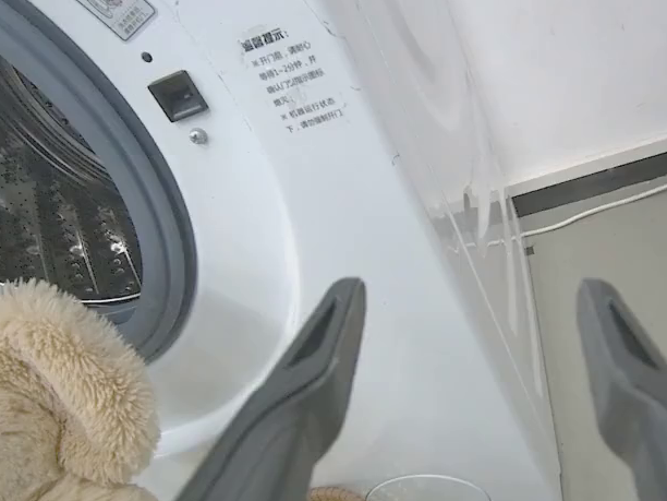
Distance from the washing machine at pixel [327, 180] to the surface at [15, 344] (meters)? 0.189 m
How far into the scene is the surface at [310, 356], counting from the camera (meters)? 0.092 m
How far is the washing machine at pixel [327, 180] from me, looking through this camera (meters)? 0.282 m
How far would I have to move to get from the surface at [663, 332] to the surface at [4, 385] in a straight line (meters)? 0.613 m
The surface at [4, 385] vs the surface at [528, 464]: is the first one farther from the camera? no
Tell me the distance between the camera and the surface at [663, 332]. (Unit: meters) 0.569 m
